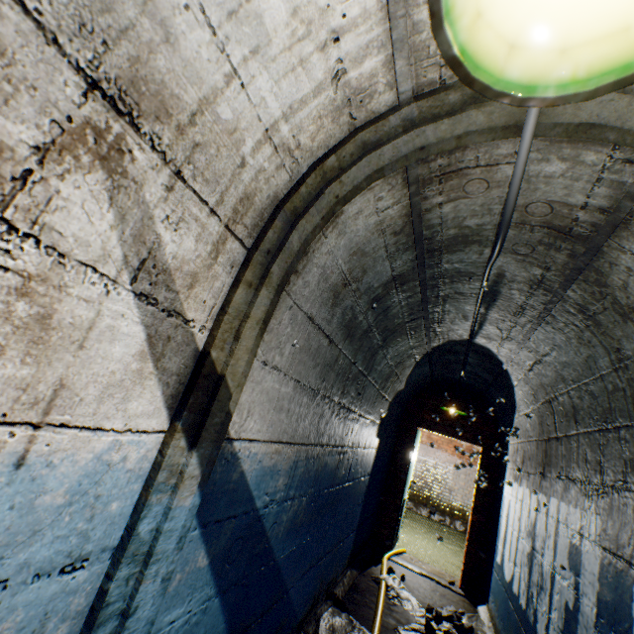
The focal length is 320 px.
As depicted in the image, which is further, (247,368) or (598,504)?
(598,504)

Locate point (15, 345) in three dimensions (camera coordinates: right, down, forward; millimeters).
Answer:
(-585, 55, 615)

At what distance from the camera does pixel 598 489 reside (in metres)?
1.99

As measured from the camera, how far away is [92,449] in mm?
788

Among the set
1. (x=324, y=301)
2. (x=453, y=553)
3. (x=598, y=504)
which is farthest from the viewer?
(x=453, y=553)

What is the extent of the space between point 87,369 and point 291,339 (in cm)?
95

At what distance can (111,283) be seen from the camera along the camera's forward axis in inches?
29.9

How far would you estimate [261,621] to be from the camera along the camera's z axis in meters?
1.88

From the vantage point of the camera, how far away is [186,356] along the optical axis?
1009 mm

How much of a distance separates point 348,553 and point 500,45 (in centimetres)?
466

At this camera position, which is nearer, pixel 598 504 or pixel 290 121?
pixel 290 121

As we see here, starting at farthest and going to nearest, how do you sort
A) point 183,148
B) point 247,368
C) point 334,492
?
point 334,492 > point 247,368 > point 183,148

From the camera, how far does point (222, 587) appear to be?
56.6 inches

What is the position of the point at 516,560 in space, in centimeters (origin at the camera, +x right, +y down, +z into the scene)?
(212, 259, 337)

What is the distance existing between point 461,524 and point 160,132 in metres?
11.2

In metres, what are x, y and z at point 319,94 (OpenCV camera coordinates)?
(0.01, -0.74, 1.05)

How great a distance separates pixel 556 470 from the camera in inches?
108

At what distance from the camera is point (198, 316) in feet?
3.36

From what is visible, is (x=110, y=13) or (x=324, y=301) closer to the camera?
(x=110, y=13)

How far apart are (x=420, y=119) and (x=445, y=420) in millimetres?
5589

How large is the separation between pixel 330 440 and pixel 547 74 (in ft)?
7.71

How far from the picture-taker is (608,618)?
164cm

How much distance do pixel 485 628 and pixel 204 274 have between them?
5281 mm
